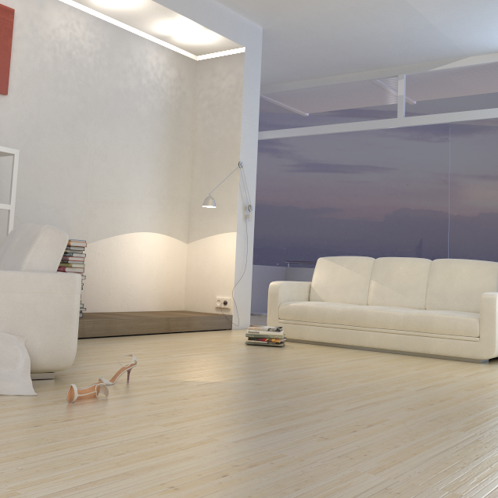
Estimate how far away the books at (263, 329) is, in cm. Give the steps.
Edge pixels: (247, 327), (282, 329)
Physical size ≈ 31.2 cm
Size in pixels = √((282 - 247)² + (329 - 327)²) = 35 px
Focal length ≈ 690 px
Distance = focal length · physical size / size in pixels = 690 · 31.2 / 35 = 615.1 cm
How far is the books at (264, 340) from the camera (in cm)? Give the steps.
Edge pixels: (247, 340), (285, 341)
Physical size ≈ 34.3 cm
Size in pixels = √((285 - 247)² + (341 - 340)²) = 38 px
Distance = focal length · physical size / size in pixels = 690 · 34.3 / 38 = 622.8 cm
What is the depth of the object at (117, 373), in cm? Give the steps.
Edge pixels: (106, 386), (135, 357)
Physical size ≈ 22.1 cm
Size in pixels = √((135 - 106)² + (386 - 357)²) = 41 px
Distance = focal length · physical size / size in pixels = 690 · 22.1 / 41 = 371.9 cm
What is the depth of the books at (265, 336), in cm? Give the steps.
Edge pixels: (246, 336), (285, 337)
Physical size ≈ 35.3 cm
Size in pixels = √((285 - 246)² + (337 - 336)²) = 39 px
Distance = focal length · physical size / size in pixels = 690 · 35.3 / 39 = 624.5 cm
